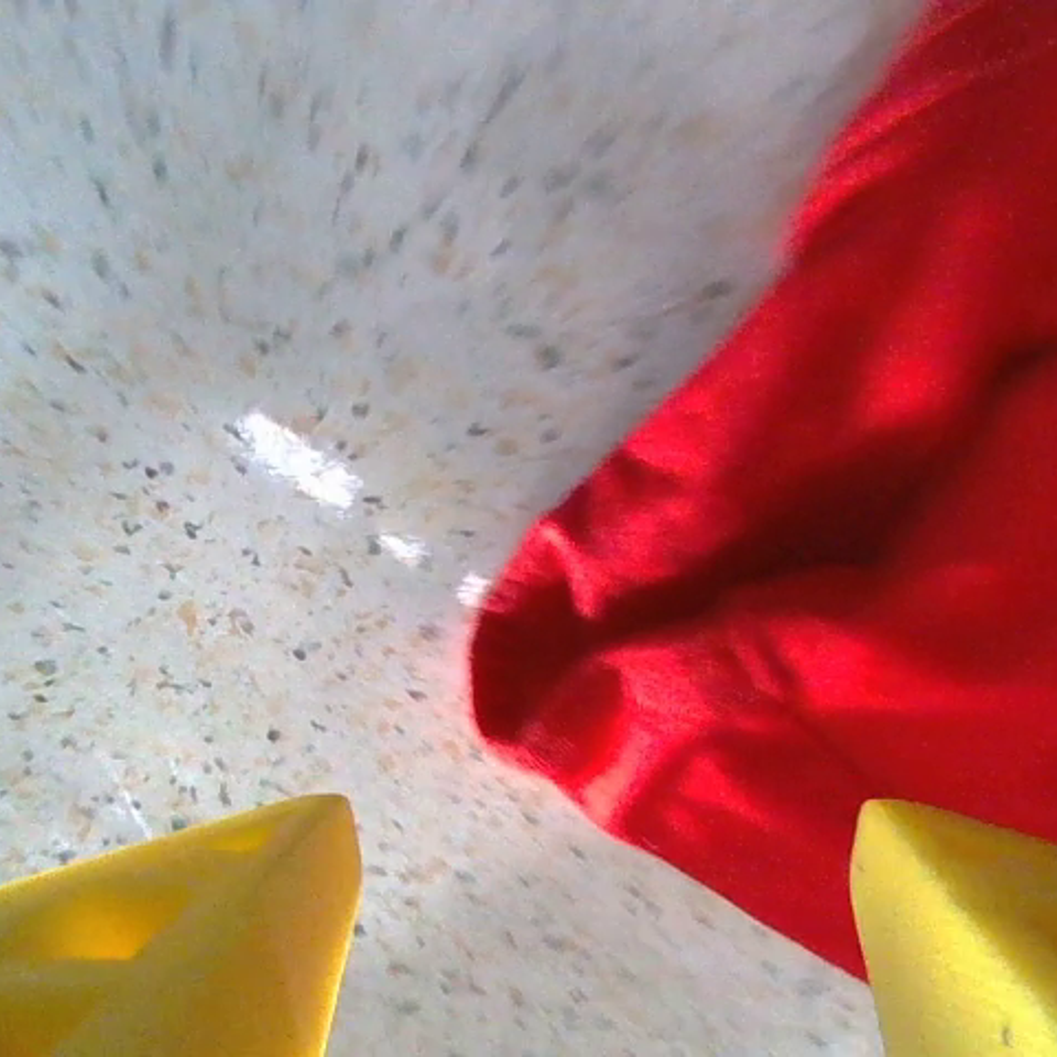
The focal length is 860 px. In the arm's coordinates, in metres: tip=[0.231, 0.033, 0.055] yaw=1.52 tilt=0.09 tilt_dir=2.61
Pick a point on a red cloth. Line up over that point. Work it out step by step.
Red cloth: pixel (947, 545)
Spot straight below the gripper: (595, 663)
Error right in the picture ≈ 0.049 m
Error up in the picture ≈ 0.020 m
Picture right, in the arm's axes = (cos(yaw), sin(yaw)) = (cos(1.52), sin(1.52)) = (0.051, 0.999)
Picture up, in the arm's axes = (-sin(yaw), cos(yaw)) = (-0.999, 0.051)
Move = error right × picture right + error up × picture up = 0.049 × (0.051, 0.999) + 0.020 × (-0.999, 0.051) = (-0.017, 0.050) m
New position = tip + move = (0.231, 0.033) + (-0.017, 0.050) = (0.214, 0.083) m
Length of the move = √((-0.017)² + 0.050²) = 0.053 m
Already lined up (within 0.02 m)? 0.053 ≥ 0.02, so no
